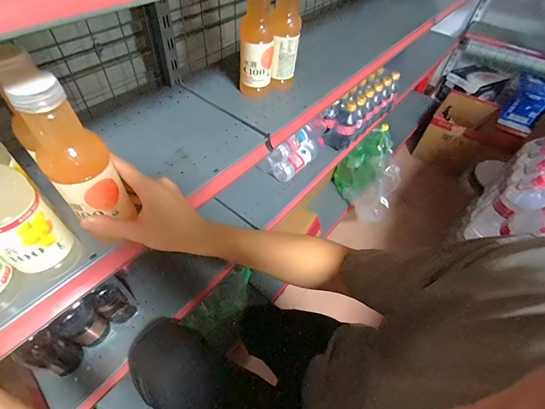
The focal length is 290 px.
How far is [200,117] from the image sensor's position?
1.817 ft

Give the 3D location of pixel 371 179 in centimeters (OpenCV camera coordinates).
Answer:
(43.1, -11.0, 126.2)

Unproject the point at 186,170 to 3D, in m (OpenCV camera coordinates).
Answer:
(-0.142, -0.056, 0.467)

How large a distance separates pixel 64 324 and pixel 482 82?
2493 millimetres

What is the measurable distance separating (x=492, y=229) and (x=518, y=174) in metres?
0.212

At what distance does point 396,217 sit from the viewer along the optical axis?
1.298m

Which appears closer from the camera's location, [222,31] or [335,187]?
[222,31]

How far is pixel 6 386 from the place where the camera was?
0.452 metres

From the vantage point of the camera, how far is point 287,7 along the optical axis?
0.529 m

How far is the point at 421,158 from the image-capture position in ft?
6.754

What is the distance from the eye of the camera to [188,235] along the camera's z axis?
369 mm

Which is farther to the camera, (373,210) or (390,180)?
(373,210)

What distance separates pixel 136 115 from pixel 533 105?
2.374m

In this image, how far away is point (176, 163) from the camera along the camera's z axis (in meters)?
0.471

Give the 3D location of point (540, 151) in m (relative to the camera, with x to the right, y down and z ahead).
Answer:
(0.897, -0.178, 0.992)

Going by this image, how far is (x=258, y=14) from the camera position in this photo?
50.6 cm

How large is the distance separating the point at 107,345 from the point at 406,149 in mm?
2029

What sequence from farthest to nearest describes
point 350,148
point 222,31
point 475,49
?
point 475,49 > point 350,148 > point 222,31

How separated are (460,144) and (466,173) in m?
0.269

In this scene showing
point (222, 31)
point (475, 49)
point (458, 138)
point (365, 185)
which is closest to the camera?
point (222, 31)

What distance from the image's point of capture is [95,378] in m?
0.561

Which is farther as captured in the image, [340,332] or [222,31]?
[222,31]

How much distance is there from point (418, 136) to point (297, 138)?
1434 mm
